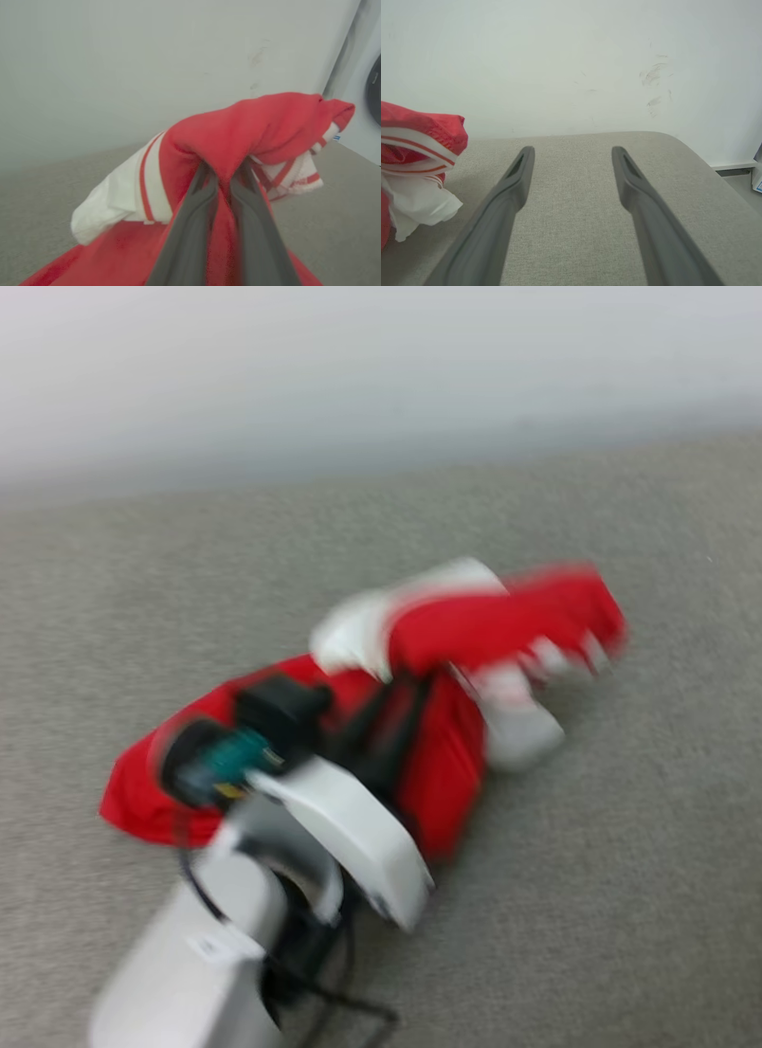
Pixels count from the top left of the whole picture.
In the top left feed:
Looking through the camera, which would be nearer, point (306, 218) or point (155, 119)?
point (306, 218)

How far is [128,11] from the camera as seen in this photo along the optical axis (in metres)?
0.459

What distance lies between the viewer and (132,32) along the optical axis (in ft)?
1.582

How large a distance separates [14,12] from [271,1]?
1.820 feet

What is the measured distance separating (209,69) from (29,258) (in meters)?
0.519

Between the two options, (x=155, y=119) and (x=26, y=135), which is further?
(x=155, y=119)

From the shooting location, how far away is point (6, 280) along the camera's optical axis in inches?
8.60

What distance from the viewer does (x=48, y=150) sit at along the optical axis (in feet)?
1.725

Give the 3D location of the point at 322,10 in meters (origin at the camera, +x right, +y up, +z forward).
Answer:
(0.433, 0.445, 0.699)

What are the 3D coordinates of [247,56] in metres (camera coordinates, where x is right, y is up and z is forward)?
(0.161, 0.249, 0.652)

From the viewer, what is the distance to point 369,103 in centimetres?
77.2

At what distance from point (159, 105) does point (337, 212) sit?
0.451m

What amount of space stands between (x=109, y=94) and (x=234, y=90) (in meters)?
0.351

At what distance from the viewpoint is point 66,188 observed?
0.322 m

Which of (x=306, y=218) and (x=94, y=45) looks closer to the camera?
(x=306, y=218)

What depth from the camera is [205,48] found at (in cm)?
57.6

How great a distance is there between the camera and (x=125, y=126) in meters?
0.582

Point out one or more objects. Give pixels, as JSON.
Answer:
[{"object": "garment", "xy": [264, 123]}]
